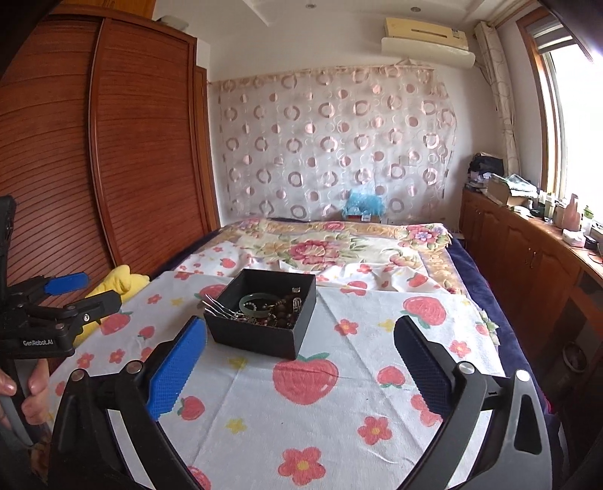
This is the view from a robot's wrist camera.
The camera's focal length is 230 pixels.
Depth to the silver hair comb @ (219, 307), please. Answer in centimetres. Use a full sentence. In camera coordinates, the silver hair comb @ (219, 307) has a depth of 30.9 cm.
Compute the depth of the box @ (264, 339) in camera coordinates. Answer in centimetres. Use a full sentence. In camera coordinates, the box @ (264, 339) has a depth of 27.1 cm.
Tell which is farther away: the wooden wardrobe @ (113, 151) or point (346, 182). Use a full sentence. Depth comparison of the wooden wardrobe @ (113, 151) and point (346, 182): the farther is point (346, 182).
